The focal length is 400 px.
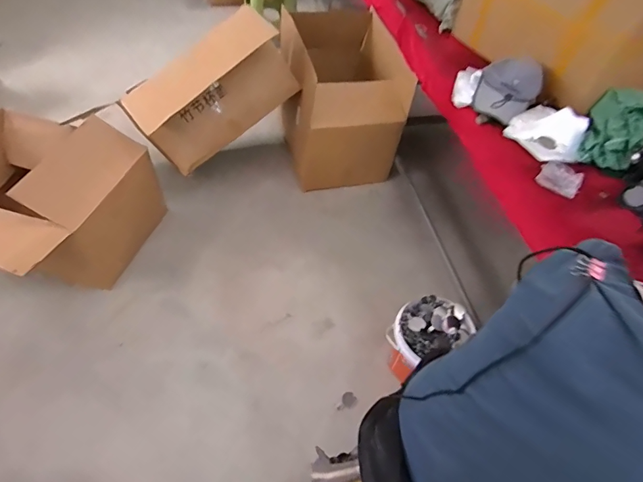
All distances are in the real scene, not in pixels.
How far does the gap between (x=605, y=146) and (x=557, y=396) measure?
2.675ft

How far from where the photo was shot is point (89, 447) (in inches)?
54.68

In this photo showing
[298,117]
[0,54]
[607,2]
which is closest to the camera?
[607,2]

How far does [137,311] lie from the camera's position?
60.35 inches

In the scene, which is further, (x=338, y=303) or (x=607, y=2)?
(x=338, y=303)

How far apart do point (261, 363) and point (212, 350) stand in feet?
0.64

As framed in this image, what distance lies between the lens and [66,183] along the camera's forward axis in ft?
4.22

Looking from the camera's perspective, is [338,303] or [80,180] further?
[338,303]

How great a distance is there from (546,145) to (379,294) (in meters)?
0.77

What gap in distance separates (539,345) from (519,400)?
3.61 inches

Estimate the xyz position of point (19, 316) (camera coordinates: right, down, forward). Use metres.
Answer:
(-1.107, 0.278, 1.484)

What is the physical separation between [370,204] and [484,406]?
1.27 meters

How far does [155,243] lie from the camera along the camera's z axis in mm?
1642

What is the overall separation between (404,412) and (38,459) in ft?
4.39

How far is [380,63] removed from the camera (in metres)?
1.97

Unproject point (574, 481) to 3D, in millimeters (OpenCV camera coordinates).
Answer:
(317, 302, 507)

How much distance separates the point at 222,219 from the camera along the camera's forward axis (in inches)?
68.28

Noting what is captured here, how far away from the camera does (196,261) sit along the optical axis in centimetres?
163.0

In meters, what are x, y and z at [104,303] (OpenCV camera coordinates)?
(-0.812, 0.235, 1.517)

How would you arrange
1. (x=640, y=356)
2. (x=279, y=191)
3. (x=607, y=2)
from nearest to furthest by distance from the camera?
1. (x=640, y=356)
2. (x=607, y=2)
3. (x=279, y=191)

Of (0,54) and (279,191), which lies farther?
(0,54)

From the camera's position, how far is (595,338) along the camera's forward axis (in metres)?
0.57

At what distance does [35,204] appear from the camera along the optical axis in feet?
4.04
